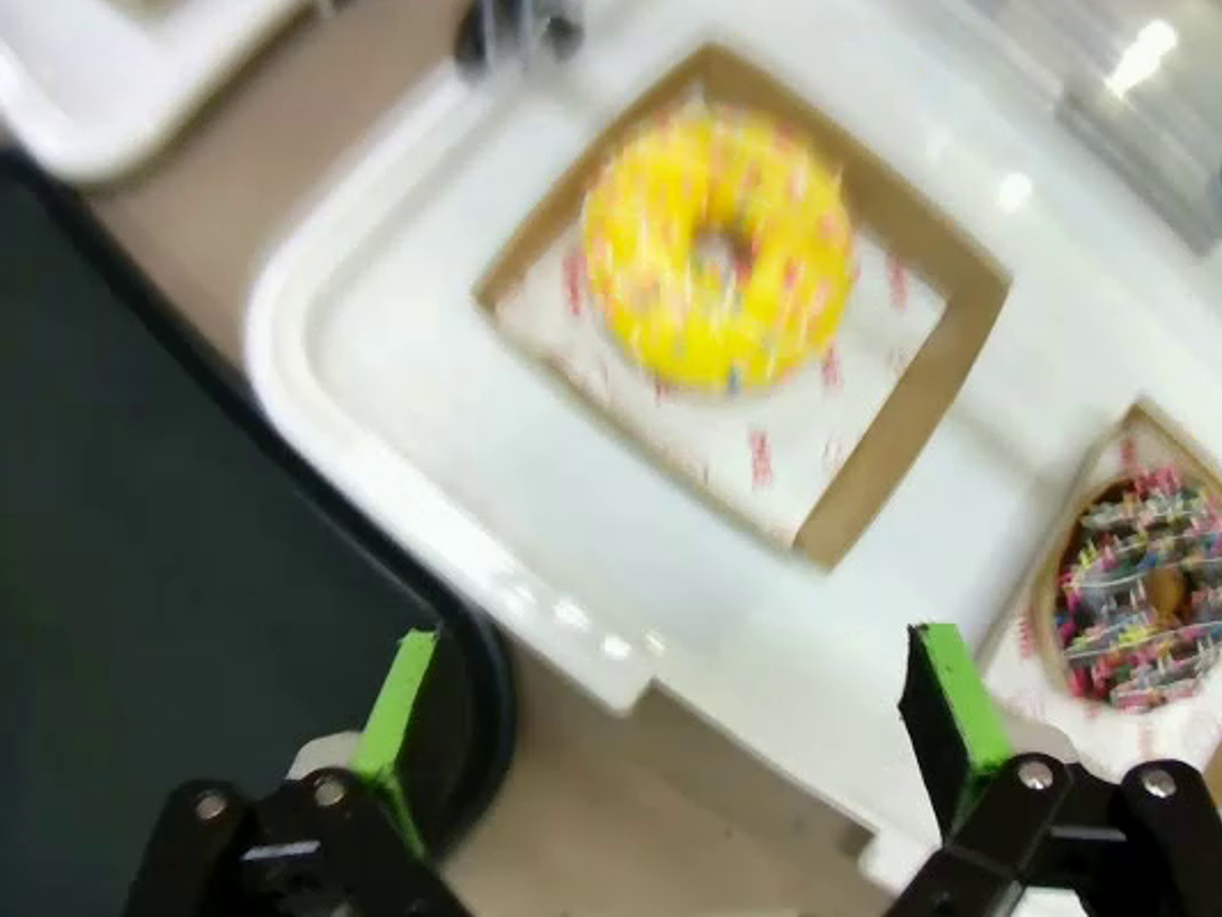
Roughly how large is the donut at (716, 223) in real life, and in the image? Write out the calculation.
Actual span: about 8.9 cm
Opposite edges: (585, 251), (851, 251)
Span in pixels = 851 - 585 = 266 px
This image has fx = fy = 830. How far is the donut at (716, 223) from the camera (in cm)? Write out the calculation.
Depth = focal length * actual span / span in pixels = 830 * 8.9 / 266 = 27.8 cm
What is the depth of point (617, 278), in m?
0.255
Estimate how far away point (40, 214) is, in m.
0.245
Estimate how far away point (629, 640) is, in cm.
25.7
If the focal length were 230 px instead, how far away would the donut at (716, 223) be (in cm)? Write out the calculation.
Depth = focal length * actual span / span in pixels = 230 * 8.9 / 266 = 7.7 cm
